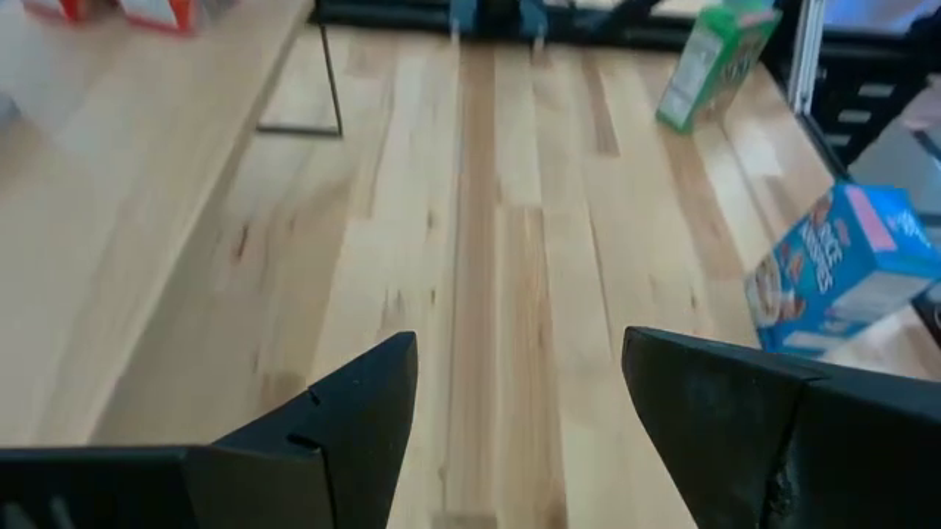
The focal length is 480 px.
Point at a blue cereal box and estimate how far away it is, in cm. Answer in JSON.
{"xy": [854, 262], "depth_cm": 29.5}
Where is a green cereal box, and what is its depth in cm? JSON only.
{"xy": [732, 28], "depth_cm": 44.3}
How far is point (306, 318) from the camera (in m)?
0.360
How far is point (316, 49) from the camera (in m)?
0.579
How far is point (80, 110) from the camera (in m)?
0.257
